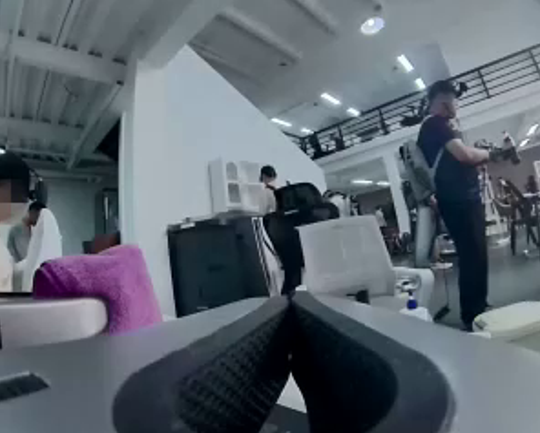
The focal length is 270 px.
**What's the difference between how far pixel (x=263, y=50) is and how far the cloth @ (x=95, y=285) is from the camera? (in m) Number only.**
5.86

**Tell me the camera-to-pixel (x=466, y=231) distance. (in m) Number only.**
1.43

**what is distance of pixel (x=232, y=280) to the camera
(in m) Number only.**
1.76

